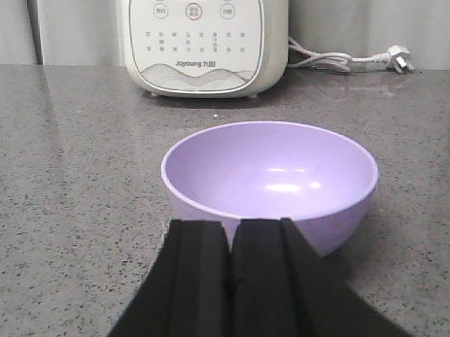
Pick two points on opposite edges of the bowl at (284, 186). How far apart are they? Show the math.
True size ≈ 12.4 cm
Opposite edges: (162, 169), (370, 198)
Size in pixels = √((370 − 162)² + (198 − 169)²) = 210 px
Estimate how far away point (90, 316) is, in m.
0.264
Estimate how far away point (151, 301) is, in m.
0.081
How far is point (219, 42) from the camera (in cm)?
52.4
